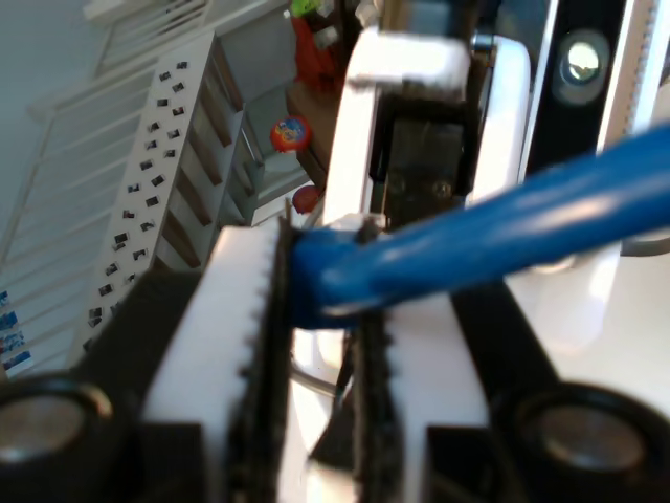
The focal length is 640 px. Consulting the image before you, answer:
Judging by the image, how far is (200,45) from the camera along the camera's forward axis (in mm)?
3194

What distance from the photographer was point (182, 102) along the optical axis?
3135 mm
